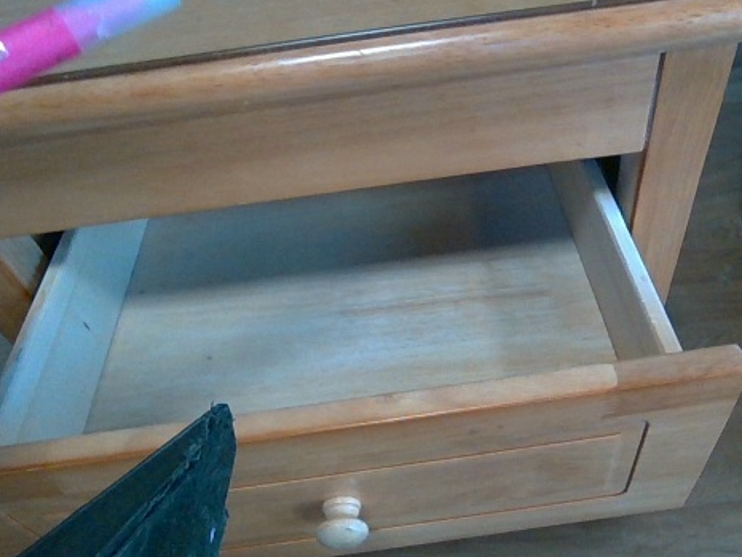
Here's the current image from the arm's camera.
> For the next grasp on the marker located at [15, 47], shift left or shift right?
The answer is left.
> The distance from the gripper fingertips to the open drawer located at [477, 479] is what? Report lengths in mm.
I'd put it at 218 mm.
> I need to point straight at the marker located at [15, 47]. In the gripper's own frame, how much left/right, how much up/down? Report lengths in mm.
Move 133 mm left and 35 mm up.
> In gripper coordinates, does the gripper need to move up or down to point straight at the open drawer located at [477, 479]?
Move down.
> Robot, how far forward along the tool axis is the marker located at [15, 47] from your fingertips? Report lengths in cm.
12.2 cm forward.
